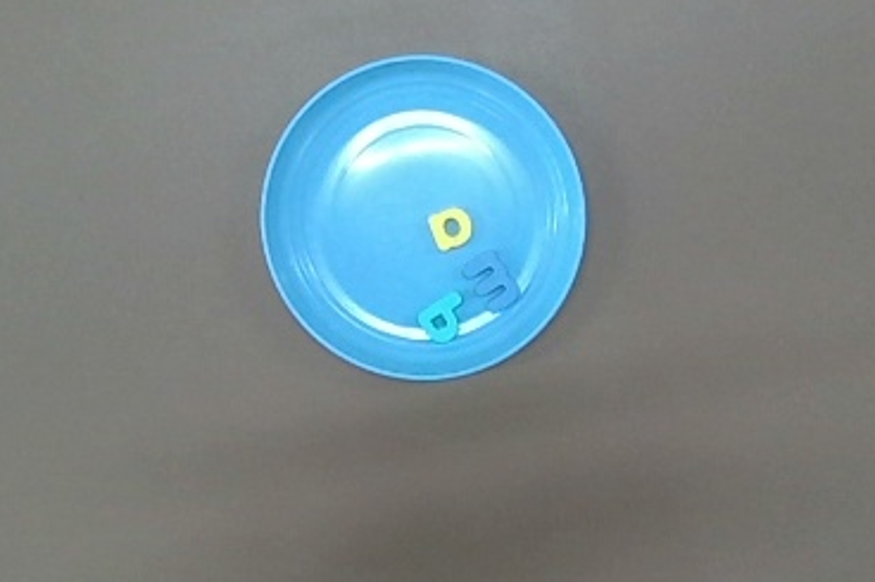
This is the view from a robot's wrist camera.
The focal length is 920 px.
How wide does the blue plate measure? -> Approx. 19.9 centimetres.
